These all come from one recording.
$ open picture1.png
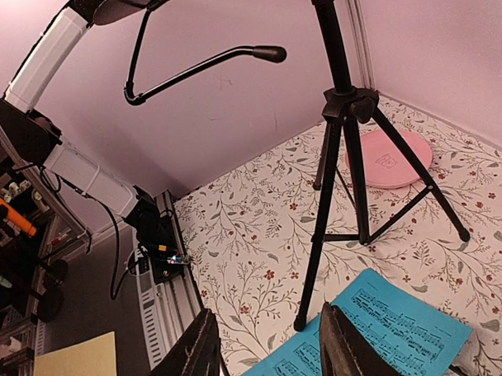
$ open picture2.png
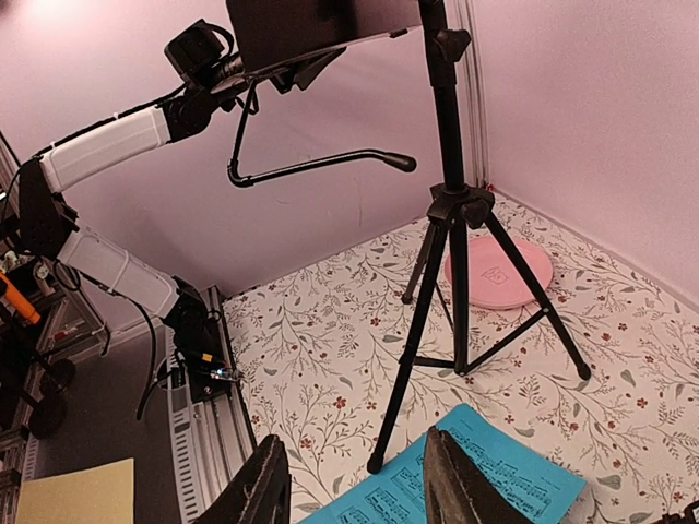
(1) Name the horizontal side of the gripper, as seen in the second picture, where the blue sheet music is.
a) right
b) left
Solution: a
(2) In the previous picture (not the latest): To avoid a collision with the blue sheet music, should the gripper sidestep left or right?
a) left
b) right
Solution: a
